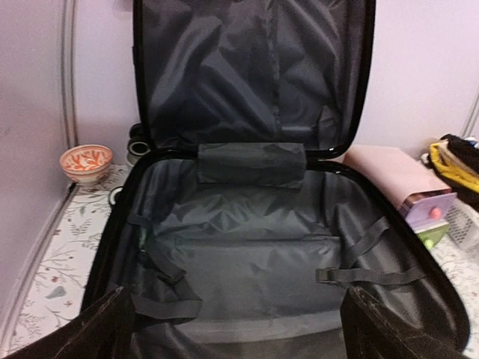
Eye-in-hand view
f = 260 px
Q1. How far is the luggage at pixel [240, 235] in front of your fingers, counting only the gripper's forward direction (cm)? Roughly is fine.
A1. 28

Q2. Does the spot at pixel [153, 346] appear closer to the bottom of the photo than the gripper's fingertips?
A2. yes

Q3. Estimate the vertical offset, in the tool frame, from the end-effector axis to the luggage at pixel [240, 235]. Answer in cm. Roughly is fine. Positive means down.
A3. 19

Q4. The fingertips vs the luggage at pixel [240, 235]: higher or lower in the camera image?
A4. lower

